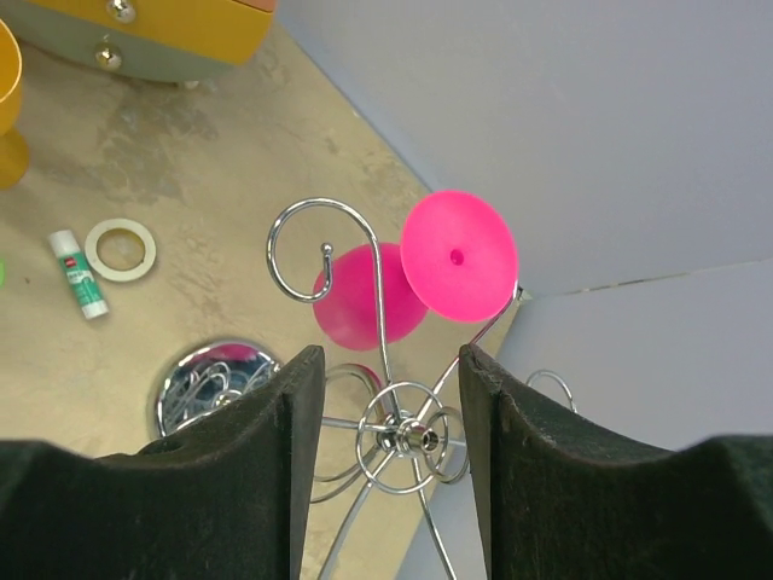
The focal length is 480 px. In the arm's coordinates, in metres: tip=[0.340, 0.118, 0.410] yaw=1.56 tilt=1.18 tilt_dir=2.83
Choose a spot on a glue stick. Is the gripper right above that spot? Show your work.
Glue stick: at (79, 276)
Spot straight below the gripper: (158, 374)
Offset right in the picture ≈ -0.077 m
Offset up in the picture ≈ 0.086 m
Picture right, in the arm's axes = (cos(yaw), sin(yaw)) = (cos(1.56), sin(1.56)) = (0.011, 1.000)
Picture up, in the arm's axes = (-sin(yaw), cos(yaw)) = (-1.000, 0.011)
Move = offset right × picture right + offset up × picture up = -0.077 × (0.011, 1.000) + 0.086 × (-1.000, 0.011) = (-0.087, -0.076) m
Goal = tip + move = (0.340, 0.118) + (-0.087, -0.076) = (0.253, 0.042) m
Length of the move = √((-0.087)² + (-0.076)²) = 0.116 m
Lined up (within 0.02 m)? 0.116 ≥ 0.02, so no
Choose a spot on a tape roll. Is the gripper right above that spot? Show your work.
Tape roll: at (121, 250)
Spot straight below the gripper: (158, 374)
Offset right in the picture ≈ -0.044 m
Offset up in the picture ≈ 0.119 m
Picture right, in the arm's axes = (cos(yaw), sin(yaw)) = (cos(1.56), sin(1.56)) = (0.011, 1.000)
Picture up, in the arm's axes = (-sin(yaw), cos(yaw)) = (-1.000, 0.011)
Move = offset right × picture right + offset up × picture up = -0.044 × (0.011, 1.000) + 0.119 × (-1.000, 0.011) = (-0.119, -0.043) m
Goal = tip + move = (0.340, 0.118) + (-0.119, -0.043) = (0.221, 0.075) m
Length of the move = √((-0.119)² + (-0.043)²) = 0.127 m
Lined up (within 0.02 m)? 0.127 ≥ 0.02, so no
